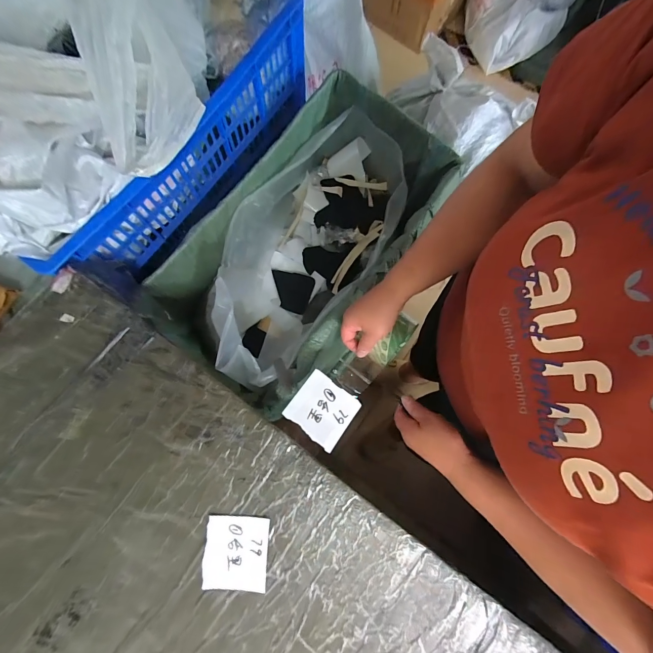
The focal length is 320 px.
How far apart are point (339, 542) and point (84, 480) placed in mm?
364

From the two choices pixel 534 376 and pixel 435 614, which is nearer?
pixel 534 376

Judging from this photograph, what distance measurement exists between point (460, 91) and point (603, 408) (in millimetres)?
945

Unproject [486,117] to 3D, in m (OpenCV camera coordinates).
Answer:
(0.393, -0.512, 0.784)

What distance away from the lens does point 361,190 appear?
0.80 m

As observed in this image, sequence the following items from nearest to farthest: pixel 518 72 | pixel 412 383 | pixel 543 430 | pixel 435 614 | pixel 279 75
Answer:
1. pixel 543 430
2. pixel 435 614
3. pixel 279 75
4. pixel 412 383
5. pixel 518 72

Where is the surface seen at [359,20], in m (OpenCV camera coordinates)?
(0.091, -0.835, 0.873)

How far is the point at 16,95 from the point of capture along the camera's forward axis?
37.7cm

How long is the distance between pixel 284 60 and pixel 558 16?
150.7cm

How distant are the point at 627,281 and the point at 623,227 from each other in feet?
0.10

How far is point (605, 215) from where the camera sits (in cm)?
18.1

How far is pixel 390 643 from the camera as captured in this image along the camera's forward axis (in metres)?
0.41

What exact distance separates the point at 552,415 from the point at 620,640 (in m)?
0.25

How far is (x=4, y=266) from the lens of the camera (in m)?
0.53

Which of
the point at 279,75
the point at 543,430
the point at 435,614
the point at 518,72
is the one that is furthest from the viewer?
the point at 518,72

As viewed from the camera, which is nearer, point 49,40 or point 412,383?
point 49,40

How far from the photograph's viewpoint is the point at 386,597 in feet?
1.40

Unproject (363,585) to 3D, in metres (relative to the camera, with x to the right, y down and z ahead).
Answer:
(0.050, 0.347, 0.428)

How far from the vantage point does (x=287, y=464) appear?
1.480 feet

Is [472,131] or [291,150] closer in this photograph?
[291,150]

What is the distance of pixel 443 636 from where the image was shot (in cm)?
41.5

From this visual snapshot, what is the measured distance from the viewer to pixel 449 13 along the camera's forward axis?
1468mm

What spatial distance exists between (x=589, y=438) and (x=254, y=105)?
74.6 cm
